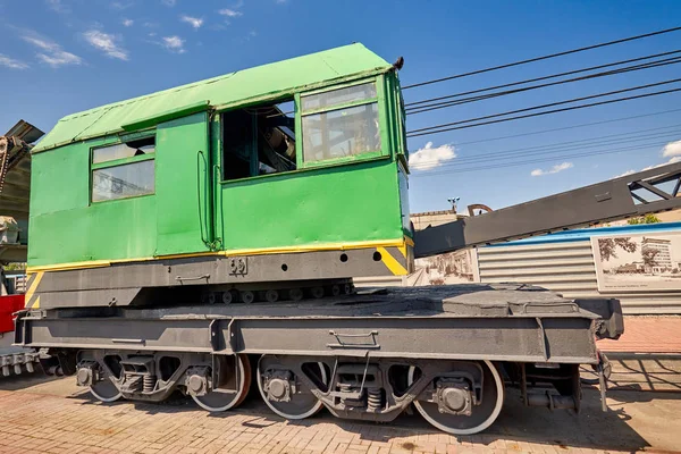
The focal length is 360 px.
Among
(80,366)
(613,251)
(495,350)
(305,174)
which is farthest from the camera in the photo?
(613,251)

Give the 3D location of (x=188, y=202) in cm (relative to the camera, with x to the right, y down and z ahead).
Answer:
(-204, -33, 479)

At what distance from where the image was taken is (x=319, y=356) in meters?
4.46

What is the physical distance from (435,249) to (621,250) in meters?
9.50

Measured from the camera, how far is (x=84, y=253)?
5.31m

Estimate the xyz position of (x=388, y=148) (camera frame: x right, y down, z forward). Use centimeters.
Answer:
(55, -91, 409)

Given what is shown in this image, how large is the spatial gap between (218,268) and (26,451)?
9.97ft

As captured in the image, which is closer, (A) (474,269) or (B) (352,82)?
(B) (352,82)

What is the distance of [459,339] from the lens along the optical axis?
3.85 metres

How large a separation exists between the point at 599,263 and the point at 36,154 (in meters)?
14.3

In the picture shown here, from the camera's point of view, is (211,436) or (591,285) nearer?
(211,436)

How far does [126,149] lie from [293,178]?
9.22ft

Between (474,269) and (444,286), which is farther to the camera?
(474,269)

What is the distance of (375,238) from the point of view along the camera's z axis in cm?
409

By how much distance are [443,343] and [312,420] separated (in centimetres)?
213

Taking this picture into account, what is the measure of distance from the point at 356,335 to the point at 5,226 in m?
8.21

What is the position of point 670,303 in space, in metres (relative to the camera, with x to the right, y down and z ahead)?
(9.76, 2.27, 10.54)

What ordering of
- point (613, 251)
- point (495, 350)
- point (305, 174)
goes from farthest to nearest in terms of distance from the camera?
point (613, 251), point (305, 174), point (495, 350)

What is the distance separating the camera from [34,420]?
5.17 m

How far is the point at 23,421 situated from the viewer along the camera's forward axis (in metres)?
5.15

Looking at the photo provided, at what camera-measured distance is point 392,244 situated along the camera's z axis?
402 cm

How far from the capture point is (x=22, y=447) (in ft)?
14.2

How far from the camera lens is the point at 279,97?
4.57 metres
